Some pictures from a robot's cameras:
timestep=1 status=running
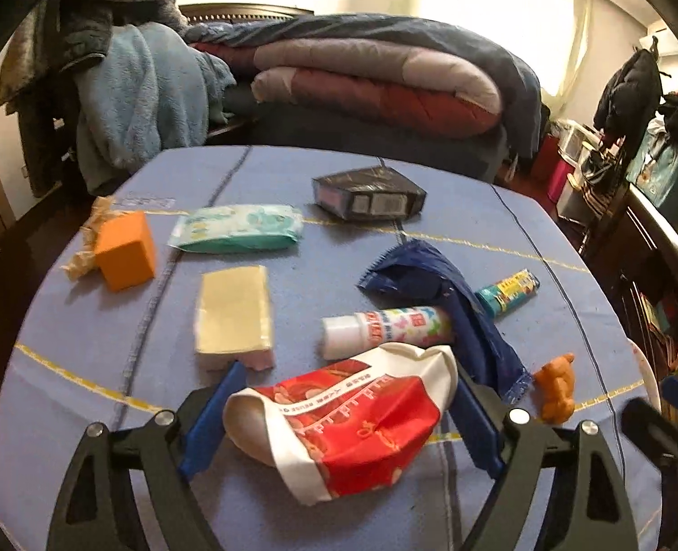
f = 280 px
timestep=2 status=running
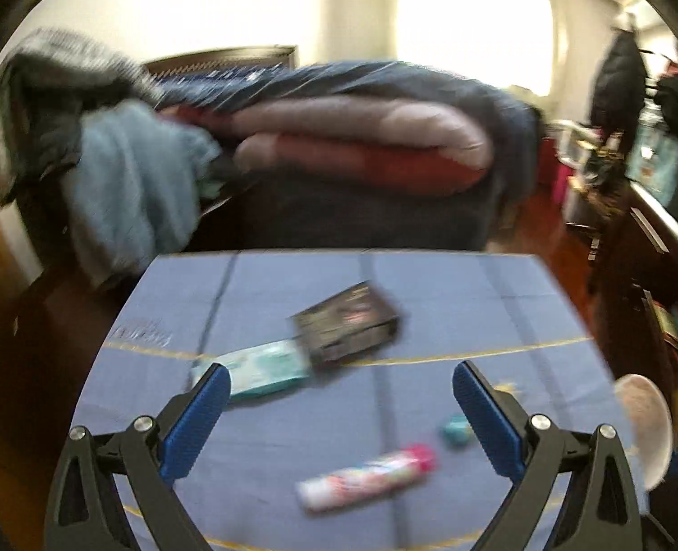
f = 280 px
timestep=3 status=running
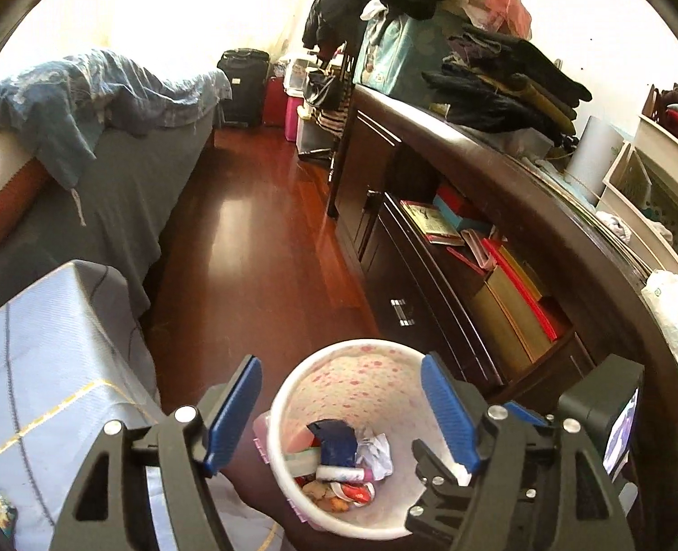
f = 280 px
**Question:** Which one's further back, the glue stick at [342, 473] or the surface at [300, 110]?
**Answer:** The surface at [300, 110].

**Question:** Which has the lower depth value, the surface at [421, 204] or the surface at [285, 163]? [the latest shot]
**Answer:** The surface at [421, 204].

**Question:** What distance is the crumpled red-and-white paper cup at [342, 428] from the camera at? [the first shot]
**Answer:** Approx. 7.1 cm.

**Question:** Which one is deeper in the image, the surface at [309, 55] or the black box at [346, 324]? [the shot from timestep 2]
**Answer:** The surface at [309, 55].

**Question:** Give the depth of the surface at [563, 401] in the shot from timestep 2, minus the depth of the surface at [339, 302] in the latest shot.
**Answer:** -75.2 cm.

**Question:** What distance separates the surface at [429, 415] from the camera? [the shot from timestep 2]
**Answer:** Approx. 18.8 cm.

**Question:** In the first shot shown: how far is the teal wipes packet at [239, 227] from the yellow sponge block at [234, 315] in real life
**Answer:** Approx. 7.5 cm.

